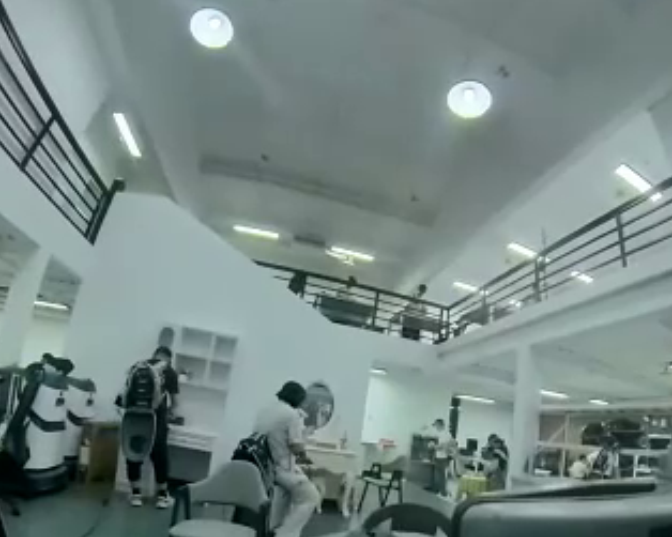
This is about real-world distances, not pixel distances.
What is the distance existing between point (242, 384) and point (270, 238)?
5729 mm

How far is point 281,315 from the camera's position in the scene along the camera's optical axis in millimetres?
3835

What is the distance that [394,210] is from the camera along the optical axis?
6951mm

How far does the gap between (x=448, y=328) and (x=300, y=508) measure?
433.3cm

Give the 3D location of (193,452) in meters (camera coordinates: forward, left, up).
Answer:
(2.748, 1.478, -1.731)

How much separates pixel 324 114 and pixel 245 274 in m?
3.071

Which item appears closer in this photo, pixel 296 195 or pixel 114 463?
pixel 114 463

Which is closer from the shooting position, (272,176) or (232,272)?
(232,272)

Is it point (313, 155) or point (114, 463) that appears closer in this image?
point (114, 463)

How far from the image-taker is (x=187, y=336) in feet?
11.465

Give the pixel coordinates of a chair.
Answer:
[215, 510]

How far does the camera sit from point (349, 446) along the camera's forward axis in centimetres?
334.0

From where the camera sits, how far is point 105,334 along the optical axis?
11.122 ft

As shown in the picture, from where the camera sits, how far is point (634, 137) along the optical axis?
12.665 feet

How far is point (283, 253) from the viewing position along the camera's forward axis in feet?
29.920

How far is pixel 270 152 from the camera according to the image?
634.6 cm

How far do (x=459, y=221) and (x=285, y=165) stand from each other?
3524mm

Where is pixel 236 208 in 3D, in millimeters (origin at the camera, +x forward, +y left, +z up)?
(8038, 2371, 1494)
